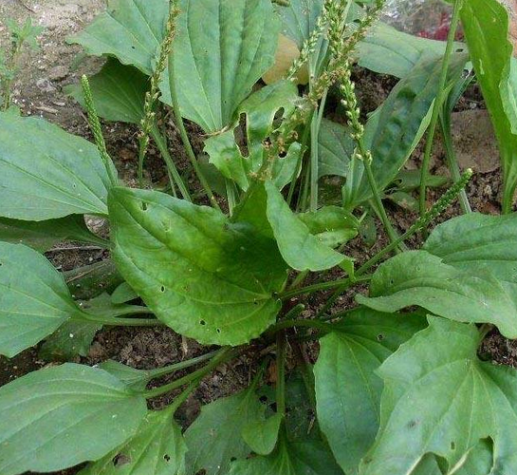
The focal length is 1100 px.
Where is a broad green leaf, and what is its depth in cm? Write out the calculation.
Pixel: (196, 266)
Endpoints: (109, 205), (272, 319)
Span in pixels = √((272 - 109)² + (319 - 205)²) = 199 px
Actual span ≈ 12.1 cm
Distance from the camera = focal length · actual span / span in pixels = 1100 · 12.1 / 199 = 66.9 cm
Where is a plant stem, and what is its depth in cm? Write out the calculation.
Pixel: (185, 136)
Endpoints: (170, 54), (213, 206)
Span in pixels = √((213 - 170)² + (206 - 54)²) = 158 px
Actual span ≈ 11.0 cm
Distance from the camera = focal length · actual span / span in pixels = 1100 · 11.0 / 158 = 76.6 cm
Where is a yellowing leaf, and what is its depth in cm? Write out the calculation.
Pixel: (286, 62)
Endpoints: (283, 77), (287, 37)
Span in pixels = √((287 - 283)² + (77 - 37)²) = 40 px
Actual span ≈ 3.1 cm
Distance from the camera = focal length · actual span / span in pixels = 1100 · 3.1 / 40 = 85.2 cm
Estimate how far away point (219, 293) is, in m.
0.688
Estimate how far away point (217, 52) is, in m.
0.801
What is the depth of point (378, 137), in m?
0.782
